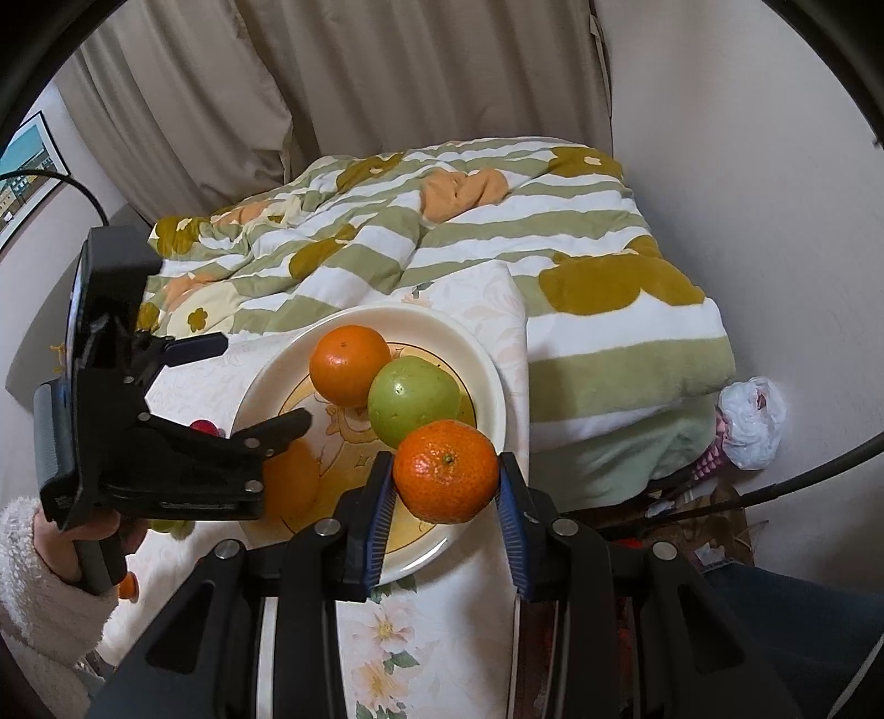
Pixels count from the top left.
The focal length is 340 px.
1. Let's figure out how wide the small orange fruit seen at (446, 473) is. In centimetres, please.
About 3.4 cm across.
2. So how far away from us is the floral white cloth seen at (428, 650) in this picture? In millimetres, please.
I'd estimate 147 mm.
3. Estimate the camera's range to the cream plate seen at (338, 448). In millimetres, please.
The camera is 227 mm from the cream plate seen at (338, 448).
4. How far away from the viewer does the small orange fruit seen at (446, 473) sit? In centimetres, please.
Looks like 10.0 cm.
